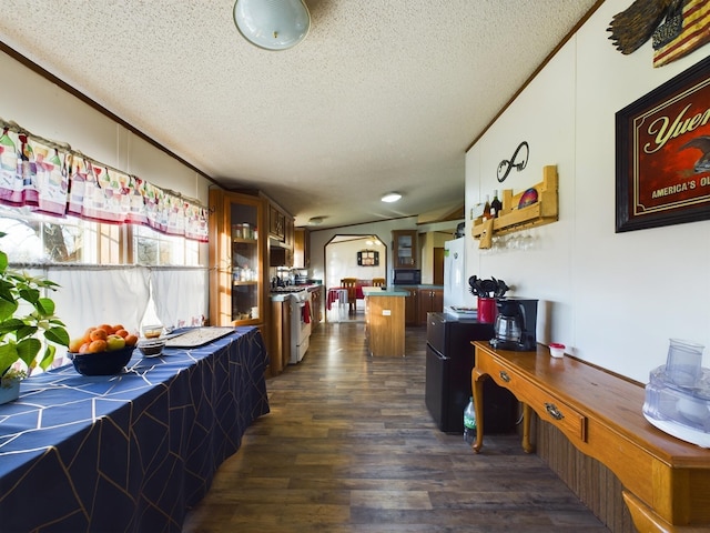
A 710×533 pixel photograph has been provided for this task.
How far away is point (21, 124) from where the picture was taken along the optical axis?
1.32 metres

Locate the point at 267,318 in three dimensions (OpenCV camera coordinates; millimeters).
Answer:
(-1037, 615, 3332)

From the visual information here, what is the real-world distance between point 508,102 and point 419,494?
8.70 ft

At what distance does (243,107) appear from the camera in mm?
1879

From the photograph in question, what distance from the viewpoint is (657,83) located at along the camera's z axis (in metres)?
1.04

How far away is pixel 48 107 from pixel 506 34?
2.38 m

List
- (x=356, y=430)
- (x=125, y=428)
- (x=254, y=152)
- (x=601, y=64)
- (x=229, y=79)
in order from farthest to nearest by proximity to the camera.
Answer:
(x=254, y=152), (x=356, y=430), (x=229, y=79), (x=601, y=64), (x=125, y=428)

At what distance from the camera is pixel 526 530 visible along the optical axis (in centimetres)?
131

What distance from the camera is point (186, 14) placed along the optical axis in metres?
1.19

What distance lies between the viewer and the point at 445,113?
2.19 meters

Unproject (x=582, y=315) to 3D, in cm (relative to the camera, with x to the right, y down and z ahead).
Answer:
(116, 25, 142)

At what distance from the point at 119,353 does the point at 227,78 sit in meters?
1.53

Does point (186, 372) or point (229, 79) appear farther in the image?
point (229, 79)

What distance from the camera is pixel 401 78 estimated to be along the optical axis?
170 cm

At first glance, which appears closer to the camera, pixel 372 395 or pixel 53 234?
pixel 53 234

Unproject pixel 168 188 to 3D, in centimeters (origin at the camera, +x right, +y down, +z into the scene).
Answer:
(-161, -67, 240)

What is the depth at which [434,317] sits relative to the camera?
7.61ft

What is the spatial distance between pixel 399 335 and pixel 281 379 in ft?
5.92

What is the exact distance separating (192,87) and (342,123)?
1.02 meters

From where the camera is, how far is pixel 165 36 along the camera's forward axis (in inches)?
50.6

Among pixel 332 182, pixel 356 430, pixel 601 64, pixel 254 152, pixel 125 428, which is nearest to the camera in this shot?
pixel 125 428

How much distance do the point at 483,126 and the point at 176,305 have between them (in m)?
3.09

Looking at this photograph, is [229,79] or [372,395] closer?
[229,79]
